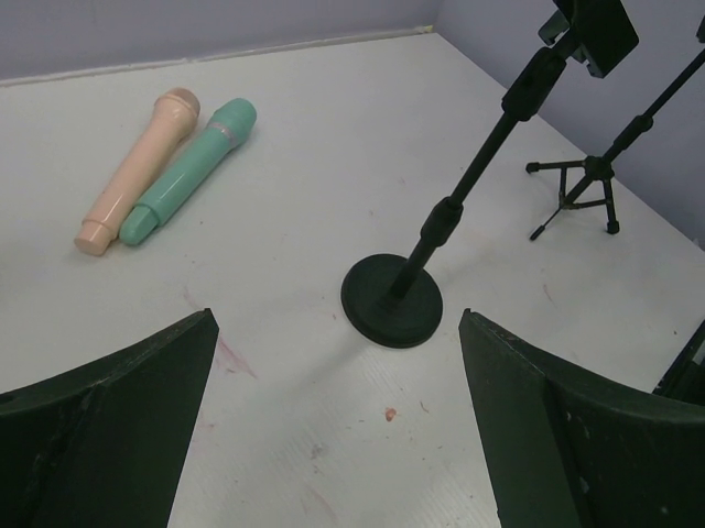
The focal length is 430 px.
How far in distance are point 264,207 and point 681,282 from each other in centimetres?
59.8

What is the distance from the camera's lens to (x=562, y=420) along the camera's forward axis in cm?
7.7

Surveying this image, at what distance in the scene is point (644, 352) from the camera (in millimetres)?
519

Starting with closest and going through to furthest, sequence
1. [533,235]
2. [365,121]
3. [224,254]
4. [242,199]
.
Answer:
[224,254] → [242,199] → [533,235] → [365,121]

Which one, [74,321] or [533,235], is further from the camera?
[533,235]

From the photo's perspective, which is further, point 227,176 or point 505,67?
point 505,67

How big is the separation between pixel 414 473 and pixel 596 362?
0.27 meters

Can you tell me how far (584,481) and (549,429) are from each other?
13 mm

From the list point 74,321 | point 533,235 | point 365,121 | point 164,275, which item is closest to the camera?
point 74,321

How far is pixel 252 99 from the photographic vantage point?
0.60 meters

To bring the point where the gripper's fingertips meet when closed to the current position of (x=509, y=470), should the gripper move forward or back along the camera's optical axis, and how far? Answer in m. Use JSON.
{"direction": "back", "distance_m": 0.046}

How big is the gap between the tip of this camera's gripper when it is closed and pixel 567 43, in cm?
21.3

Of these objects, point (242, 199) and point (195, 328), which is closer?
point (195, 328)

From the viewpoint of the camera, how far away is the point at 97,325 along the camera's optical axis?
365 millimetres

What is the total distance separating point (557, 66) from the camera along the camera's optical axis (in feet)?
0.82

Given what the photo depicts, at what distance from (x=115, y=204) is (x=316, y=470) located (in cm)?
30.3

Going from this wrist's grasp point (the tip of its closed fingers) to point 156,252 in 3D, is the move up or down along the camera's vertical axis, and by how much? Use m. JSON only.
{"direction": "up", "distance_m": 0.035}

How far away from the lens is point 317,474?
1.124 feet

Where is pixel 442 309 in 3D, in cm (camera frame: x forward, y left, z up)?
(46.1, -9.3, -4.3)

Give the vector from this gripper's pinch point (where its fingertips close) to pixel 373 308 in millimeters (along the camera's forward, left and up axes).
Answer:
(285, -25, -21)

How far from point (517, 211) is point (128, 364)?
59.6cm

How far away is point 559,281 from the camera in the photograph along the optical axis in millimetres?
551

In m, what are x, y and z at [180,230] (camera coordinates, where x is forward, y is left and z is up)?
(0.442, 0.180, 0.040)

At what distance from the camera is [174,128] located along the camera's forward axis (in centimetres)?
47.7

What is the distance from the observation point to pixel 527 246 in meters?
0.57

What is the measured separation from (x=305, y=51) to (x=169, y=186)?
0.41 metres

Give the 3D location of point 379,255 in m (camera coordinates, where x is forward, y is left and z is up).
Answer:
(0.478, -0.027, 0.015)
